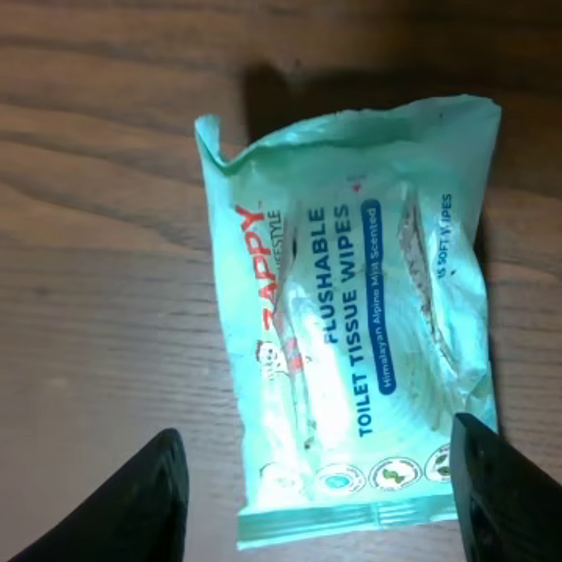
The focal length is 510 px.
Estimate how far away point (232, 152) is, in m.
0.148
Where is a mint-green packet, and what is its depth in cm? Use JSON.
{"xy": [345, 202], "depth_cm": 11.6}
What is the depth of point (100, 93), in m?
0.149
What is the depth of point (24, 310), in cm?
17.7
